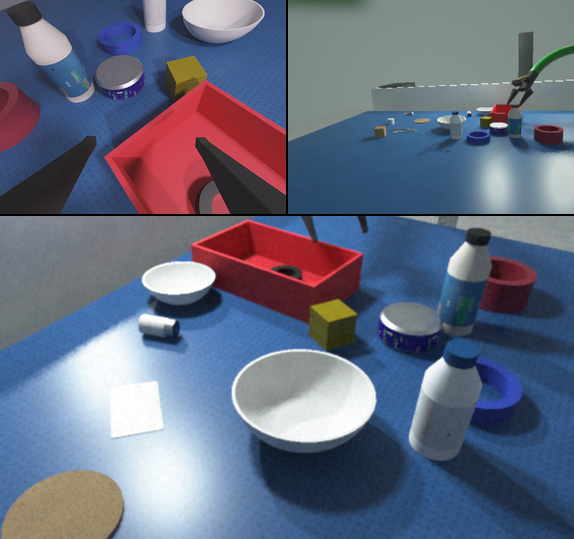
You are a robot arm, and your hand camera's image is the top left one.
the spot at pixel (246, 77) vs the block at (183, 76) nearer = block at (183, 76)
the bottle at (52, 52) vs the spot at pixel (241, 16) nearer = bottle at (52, 52)
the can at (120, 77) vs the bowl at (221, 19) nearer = can
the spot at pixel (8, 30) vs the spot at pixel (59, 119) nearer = spot at pixel (59, 119)
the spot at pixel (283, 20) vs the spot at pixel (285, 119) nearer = spot at pixel (285, 119)
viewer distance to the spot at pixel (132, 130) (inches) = 8.5
